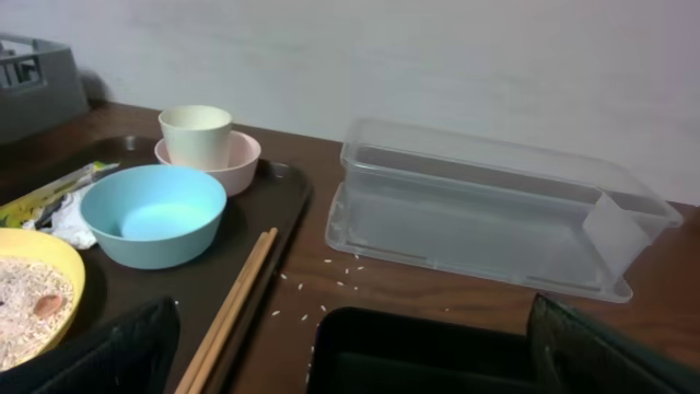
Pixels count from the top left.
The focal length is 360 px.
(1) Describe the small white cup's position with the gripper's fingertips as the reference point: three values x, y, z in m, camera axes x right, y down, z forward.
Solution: (-0.177, -0.122, 0.314)
